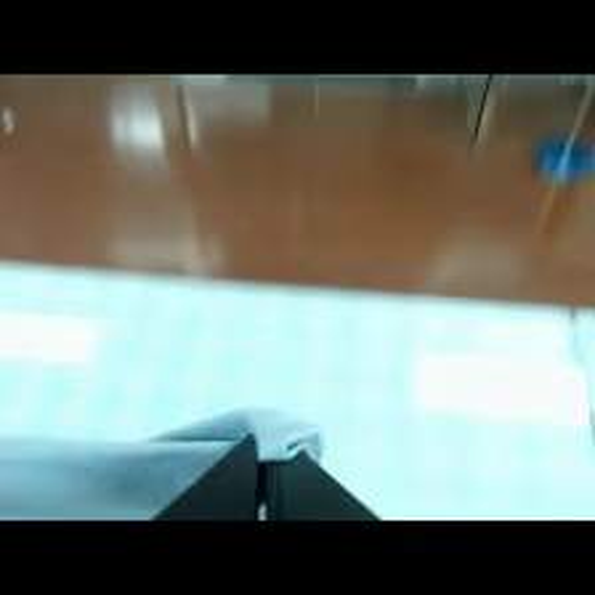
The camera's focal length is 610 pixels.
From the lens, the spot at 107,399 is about 80.0 centimeters away.
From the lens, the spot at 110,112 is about 124.4 centimeters away.
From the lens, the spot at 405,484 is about 71.6 centimeters away.
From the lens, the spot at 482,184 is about 106.2 centimeters away.
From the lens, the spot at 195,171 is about 111.1 centimeters away.
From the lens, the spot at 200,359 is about 83.9 centimeters away.
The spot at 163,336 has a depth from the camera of 86.6 centimeters.
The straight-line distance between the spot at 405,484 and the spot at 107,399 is 39.1 centimeters.
